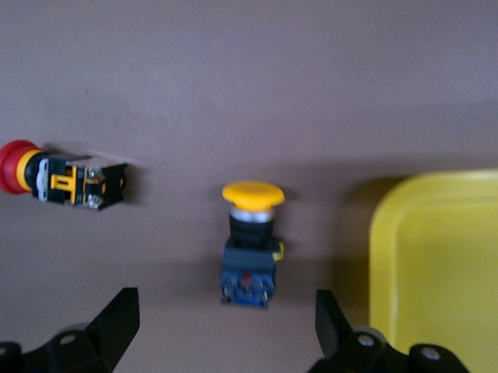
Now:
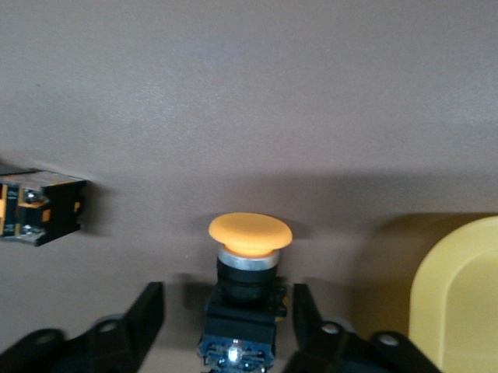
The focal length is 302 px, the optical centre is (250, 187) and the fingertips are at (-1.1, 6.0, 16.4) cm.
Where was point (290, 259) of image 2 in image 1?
[284, 218]
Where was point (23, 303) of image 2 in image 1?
[84, 259]
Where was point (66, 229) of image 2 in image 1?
[115, 200]
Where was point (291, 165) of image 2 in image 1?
[283, 145]
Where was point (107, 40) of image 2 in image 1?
[137, 53]
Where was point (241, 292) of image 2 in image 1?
[247, 238]
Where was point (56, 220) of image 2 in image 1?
[109, 192]
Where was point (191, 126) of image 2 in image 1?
[205, 117]
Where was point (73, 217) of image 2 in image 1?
[119, 191]
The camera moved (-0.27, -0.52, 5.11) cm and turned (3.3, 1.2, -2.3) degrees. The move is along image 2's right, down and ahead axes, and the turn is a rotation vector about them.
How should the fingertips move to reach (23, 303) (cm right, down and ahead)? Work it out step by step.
Match in image 1: (84, 259)
Lens distortion: small
Without the rotation = (84, 259) rotated by (-3.3, -1.2, 2.3) degrees = (70, 272)
Parallax in x = 70 - 23 = 47 px
Pixels from centre = 70 - 250 = -180 px
Depth = (focal length × move right - pixels from centre × move ahead) / parallax = (302 × (-0.27) - (-180) × 5.11) / 47 = (-81.54 - (-919.8)) / 47 = 838.26 / 47 = 17.8 cm
Right of the camera ≈ -13.6 cm
Down from the camera ≈ 6.9 cm
From the fingertips = (right, down, depth) - fingertips = (-13.6, 6.9, 17.8) - (-1.1, 6.0, 16.4) = (-12.5, 0.9, 1.4) cm
Between the fingers? no
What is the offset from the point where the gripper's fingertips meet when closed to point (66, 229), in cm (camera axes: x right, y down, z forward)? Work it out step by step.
Match in image 1: (115, 200)
Lens distortion: small
Without the rotation = (115, 200) rotated by (-3.3, -1.2, 2.3) degrees = (106, 212)
Parallax in x = 106 - 66 = 40 px
Pixels from centre = 106 - 250 = -144 px
Depth = (focal length × move right - pixels from centre × move ahead) / parallax = (302 × (-0.27) - (-144) × 5.11) / 40 = (-81.54 - (-735.84)) / 40 = 654.3 / 40 = 16.4 cm
Right of the camera = (x - centre x) × depth / focal length = (66 - 250) × 16.4 / 302 = -10.0 cm
Down from the camera = (y - centre y) × depth / focal length = (229 - 187) × 16.4 / 302 = 2.3 cm
From the fingertips = (right, down, depth) - fingertips = (-10.0, 2.3, 16.4) - (-1.1, 6.0, 16.4) = (-8.9, -3.7, 0.0) cm
Between the fingers? no
